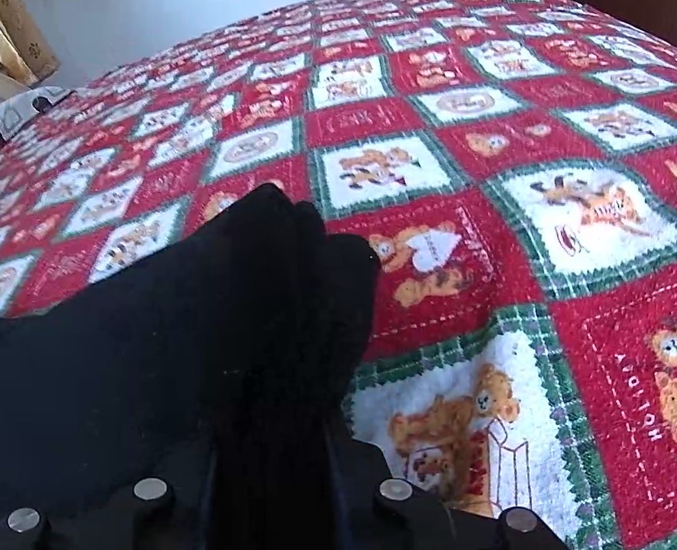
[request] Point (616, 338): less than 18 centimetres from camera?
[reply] yes
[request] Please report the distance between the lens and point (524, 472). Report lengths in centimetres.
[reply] 11.0 centimetres
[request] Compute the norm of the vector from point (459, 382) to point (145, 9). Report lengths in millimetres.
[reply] 2551 millimetres
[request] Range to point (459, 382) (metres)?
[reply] 0.144 metres
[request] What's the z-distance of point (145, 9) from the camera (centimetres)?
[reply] 185.4 centimetres
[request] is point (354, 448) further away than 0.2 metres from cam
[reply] no
